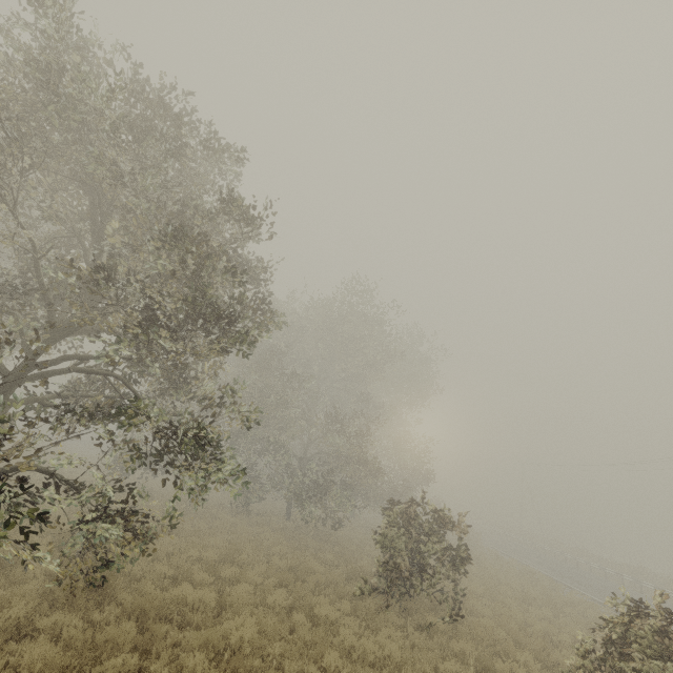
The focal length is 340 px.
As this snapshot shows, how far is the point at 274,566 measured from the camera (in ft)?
40.7

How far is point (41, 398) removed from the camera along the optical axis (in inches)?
306

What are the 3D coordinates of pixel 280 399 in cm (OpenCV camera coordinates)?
(-323, 359, 1931)

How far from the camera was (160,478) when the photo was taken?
27.8 metres

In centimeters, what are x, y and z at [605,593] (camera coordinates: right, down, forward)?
(1680, 1608, 2105)

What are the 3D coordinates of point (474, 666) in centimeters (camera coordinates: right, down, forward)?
(342, 814, 831)

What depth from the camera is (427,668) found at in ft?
25.0

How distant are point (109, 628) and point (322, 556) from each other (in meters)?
11.0

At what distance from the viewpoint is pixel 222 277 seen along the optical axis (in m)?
6.75

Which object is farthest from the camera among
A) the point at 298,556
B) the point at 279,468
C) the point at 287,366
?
the point at 287,366

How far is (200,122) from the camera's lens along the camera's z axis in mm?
8570

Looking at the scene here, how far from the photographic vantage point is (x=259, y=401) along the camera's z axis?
19250mm

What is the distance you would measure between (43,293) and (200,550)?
9.93 metres

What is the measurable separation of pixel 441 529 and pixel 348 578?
4277mm

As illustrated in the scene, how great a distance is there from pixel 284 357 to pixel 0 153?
15.5 m

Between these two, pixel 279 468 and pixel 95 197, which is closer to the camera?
pixel 95 197

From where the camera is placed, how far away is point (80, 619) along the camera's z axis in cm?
648

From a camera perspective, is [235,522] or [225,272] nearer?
[225,272]

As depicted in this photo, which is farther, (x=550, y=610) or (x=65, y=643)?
(x=550, y=610)

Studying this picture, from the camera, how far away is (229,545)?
13609 mm

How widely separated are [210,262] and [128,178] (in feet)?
9.52

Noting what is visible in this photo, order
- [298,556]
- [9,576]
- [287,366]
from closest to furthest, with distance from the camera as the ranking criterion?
1. [9,576]
2. [298,556]
3. [287,366]
